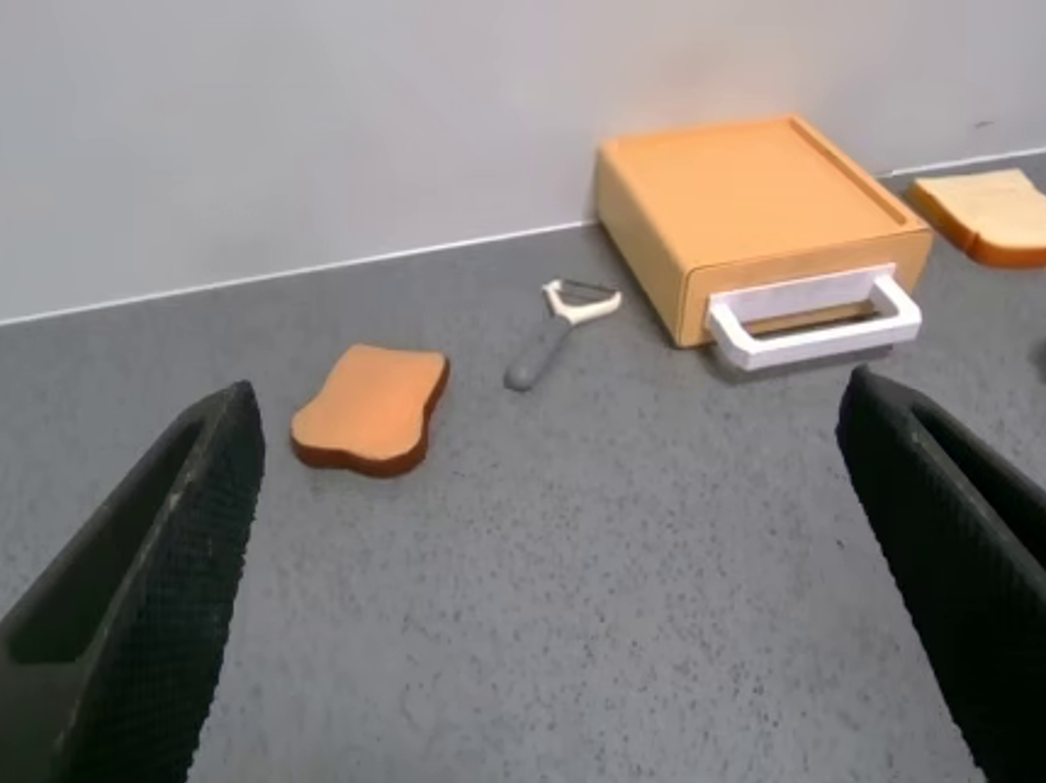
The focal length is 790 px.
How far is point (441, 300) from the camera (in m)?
0.68
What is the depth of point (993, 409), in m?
0.55
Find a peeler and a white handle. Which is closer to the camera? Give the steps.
Peeler: pixel (592, 302), depth ≈ 66.0 cm
White handle: pixel (869, 283), depth ≈ 59.4 cm
Depths: 59.4 < 66.0
Closer to the camera: white handle
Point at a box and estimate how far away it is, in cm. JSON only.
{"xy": [738, 207], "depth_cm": 62.1}
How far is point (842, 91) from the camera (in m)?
0.72
